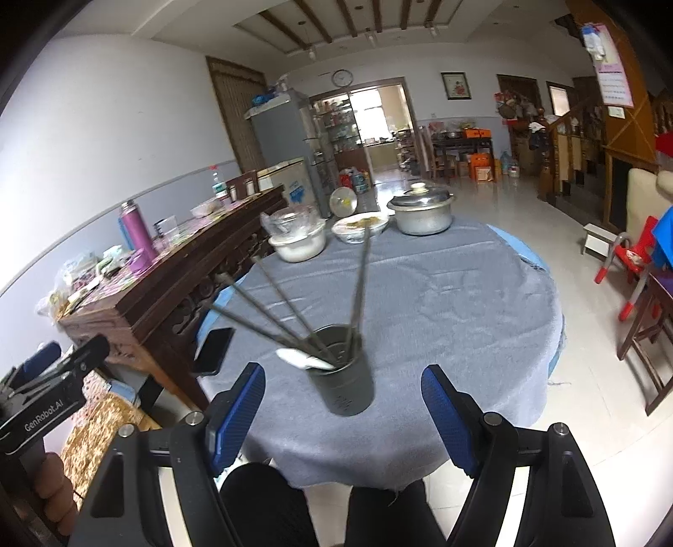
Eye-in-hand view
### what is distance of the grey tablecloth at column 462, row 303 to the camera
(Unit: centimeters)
43.9 cm.

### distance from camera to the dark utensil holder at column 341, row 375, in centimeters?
26.8 cm.

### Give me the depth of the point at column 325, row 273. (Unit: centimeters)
67.3 cm.

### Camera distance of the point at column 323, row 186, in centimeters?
303.4 cm.

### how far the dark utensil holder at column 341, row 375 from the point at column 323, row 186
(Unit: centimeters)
314.2 cm.

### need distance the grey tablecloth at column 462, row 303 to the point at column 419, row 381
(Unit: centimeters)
18.6 cm.

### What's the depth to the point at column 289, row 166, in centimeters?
221.0 cm.

